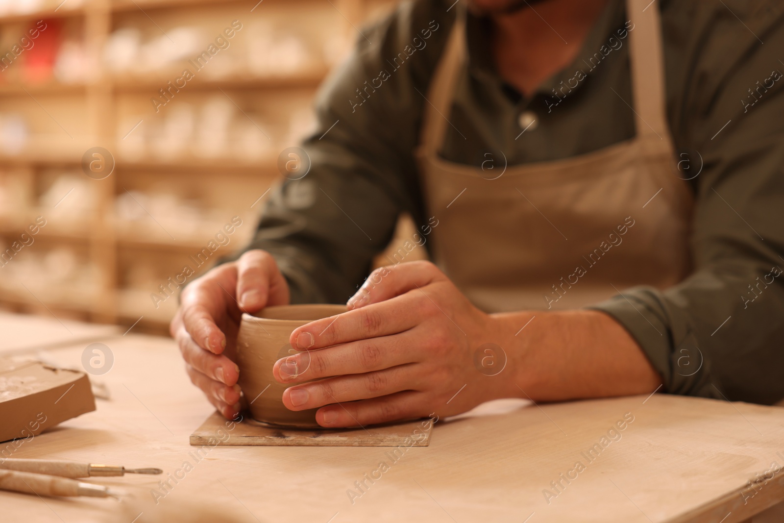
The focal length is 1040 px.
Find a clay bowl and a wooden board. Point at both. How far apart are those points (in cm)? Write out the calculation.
Clay bowl: pixel (265, 354), depth ≈ 80.2 cm
Wooden board: pixel (306, 436), depth ≈ 79.4 cm
Offset in the image plane ≈ 6.9 cm
Depth offset = 80.2 − 79.4 = 0.8 cm
Total distance = √(offset in the image plane² + depth offset²) = √(6.9² + 0.8²) = 6.9 cm
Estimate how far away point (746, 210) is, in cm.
104.9
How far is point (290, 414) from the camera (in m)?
0.810
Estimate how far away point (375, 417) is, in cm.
81.0
